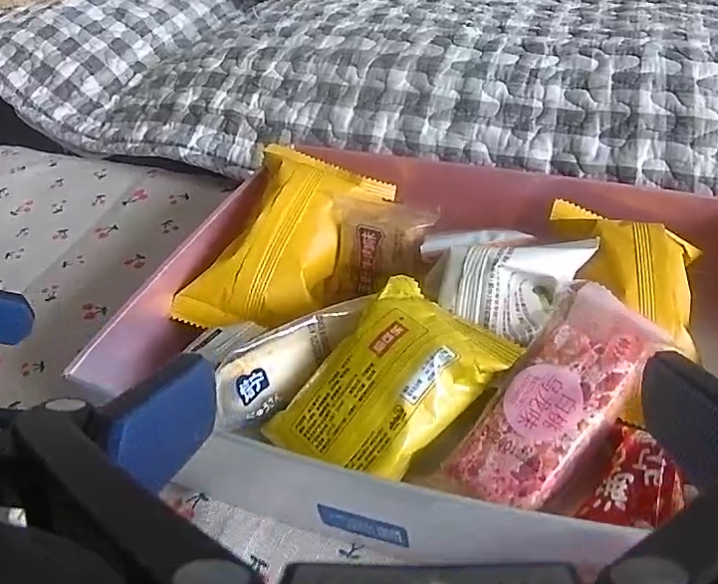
- Would the yellow packet @ (395, 381) be more than 0.5 meters from the camera in this shot? (yes/no)
- No.
- Would pixel (69, 514) be more than 0.04 meters from the camera in this shot? (yes/no)
- Yes.
- Would pixel (609, 517) be more than 0.3 meters from the camera in this shot? (yes/no)
- No.
